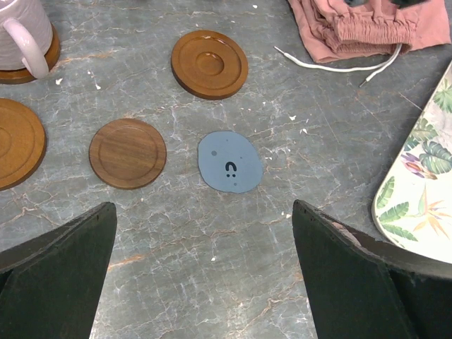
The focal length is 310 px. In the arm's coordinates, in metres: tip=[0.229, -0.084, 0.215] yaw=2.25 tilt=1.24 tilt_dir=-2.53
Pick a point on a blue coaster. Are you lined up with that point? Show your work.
Blue coaster: pixel (229, 165)
Going straight down, the gripper lands at: (168, 251)
Error right in the picture ≈ 0.074 m
Error up in the picture ≈ 0.106 m
Picture right, in the arm's axes = (cos(yaw), sin(yaw)) = (cos(2.25), sin(2.25)) = (-0.628, 0.778)
Picture up, in the arm's axes = (-sin(yaw), cos(yaw)) = (-0.778, -0.628)
Move = error right × picture right + error up × picture up = 0.074 × (-0.628, 0.778) + 0.106 × (-0.778, -0.628) = (-0.129, -0.009) m
Target = tip + move = (0.229, -0.084) + (-0.129, -0.009) = (0.100, -0.093) m
Distance to move = √((-0.129)² + (-0.009)²) = 0.129 m
Lined up (within 0.02 m)? 0.129 ≥ 0.02, so no
